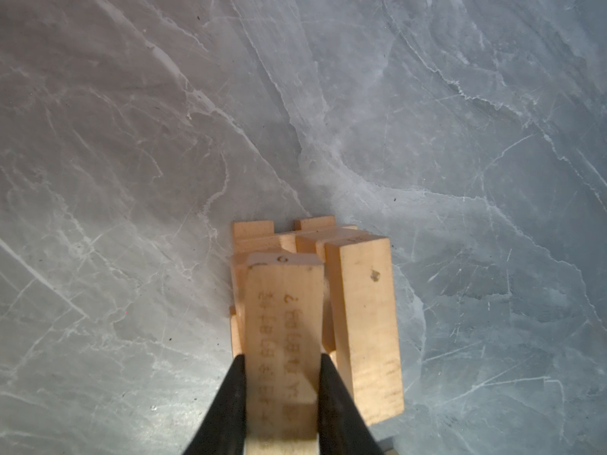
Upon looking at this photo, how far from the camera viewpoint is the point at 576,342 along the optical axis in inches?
11.25

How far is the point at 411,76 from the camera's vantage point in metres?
0.204

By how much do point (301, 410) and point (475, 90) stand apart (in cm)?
26.1

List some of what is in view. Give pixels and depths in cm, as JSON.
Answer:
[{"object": "printed wood bar", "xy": [284, 315], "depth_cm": 8.0}]

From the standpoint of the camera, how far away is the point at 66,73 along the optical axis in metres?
0.128

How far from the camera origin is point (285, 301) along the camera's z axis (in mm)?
80

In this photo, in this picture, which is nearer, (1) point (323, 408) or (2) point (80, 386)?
(1) point (323, 408)

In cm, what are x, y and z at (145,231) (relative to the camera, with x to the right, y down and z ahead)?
(-9.4, 0.2, 14.5)

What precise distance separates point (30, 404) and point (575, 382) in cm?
45.6

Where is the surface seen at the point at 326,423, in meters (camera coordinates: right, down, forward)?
(0.006, 0.053, 0.076)

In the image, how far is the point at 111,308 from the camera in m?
0.141

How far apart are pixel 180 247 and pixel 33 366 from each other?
9.6 cm

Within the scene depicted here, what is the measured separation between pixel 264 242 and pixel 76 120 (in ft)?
0.400

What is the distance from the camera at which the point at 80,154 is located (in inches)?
5.19

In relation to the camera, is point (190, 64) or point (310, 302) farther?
point (190, 64)

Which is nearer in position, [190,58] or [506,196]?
[190,58]

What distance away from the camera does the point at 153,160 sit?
144 millimetres

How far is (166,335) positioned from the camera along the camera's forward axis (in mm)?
152
